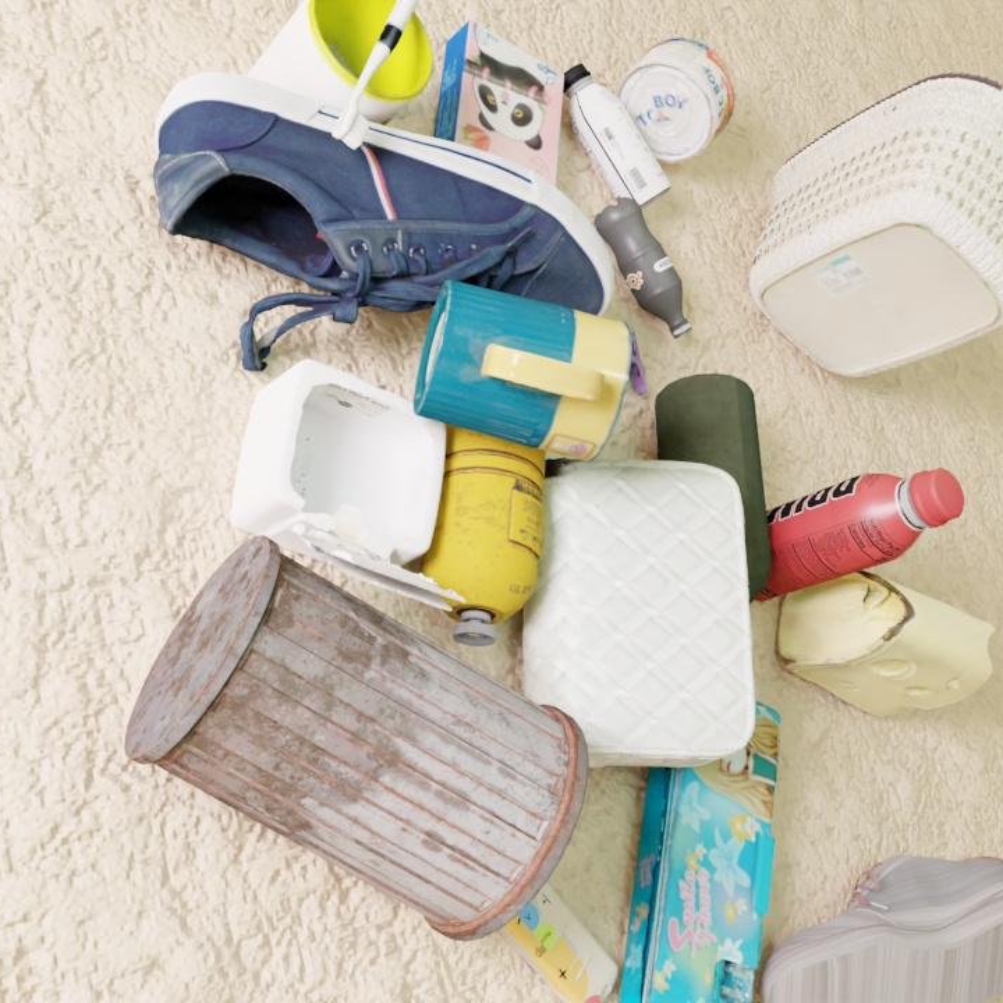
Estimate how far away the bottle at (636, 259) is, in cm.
95.0
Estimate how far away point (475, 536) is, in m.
0.734
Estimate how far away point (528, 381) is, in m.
0.664
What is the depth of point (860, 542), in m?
0.850
